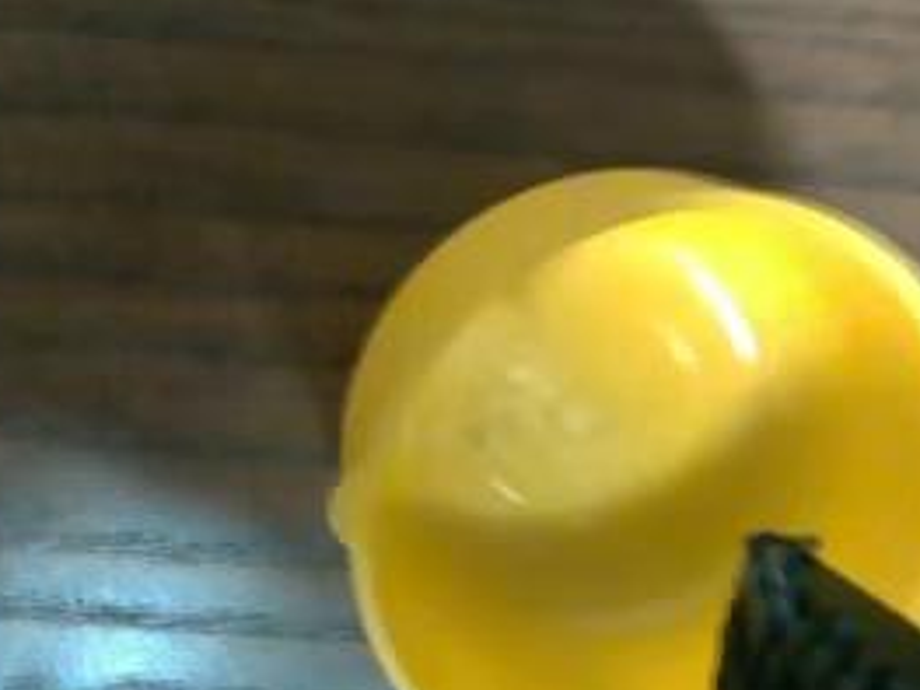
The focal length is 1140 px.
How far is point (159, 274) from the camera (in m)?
0.133
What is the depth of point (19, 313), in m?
0.130
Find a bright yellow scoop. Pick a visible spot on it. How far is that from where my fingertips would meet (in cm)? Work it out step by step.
Where the fingertips would meet: pixel (338, 625), depth ≈ 9.5 cm
Bright yellow scoop: pixel (669, 376), depth ≈ 13.4 cm
Forward = object depth − fingertip depth = 13.4 − 9.5 = 3.9 cm
Right of the fingertips ≈ 3.9 cm
Down from the fingertips ≈ -1.6 cm
Straight-line distance = √(forward² + right² + down²) = √(3.9² + 3.9² + (-1.6)²) = 5.7 cm
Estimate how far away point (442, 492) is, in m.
0.132
